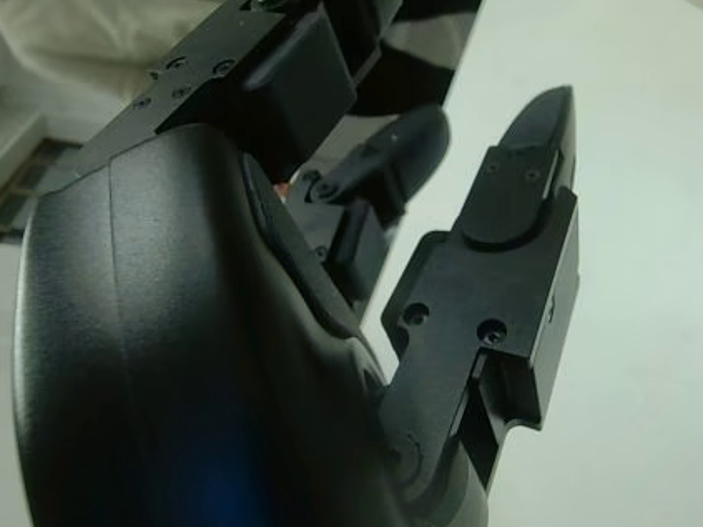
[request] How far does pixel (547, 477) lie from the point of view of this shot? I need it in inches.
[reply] about 11.1 in
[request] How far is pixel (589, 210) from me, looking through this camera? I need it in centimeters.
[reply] about 28.1 cm
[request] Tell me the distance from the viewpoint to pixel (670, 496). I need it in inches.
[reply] about 8.3 in
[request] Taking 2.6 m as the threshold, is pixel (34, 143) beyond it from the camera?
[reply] yes
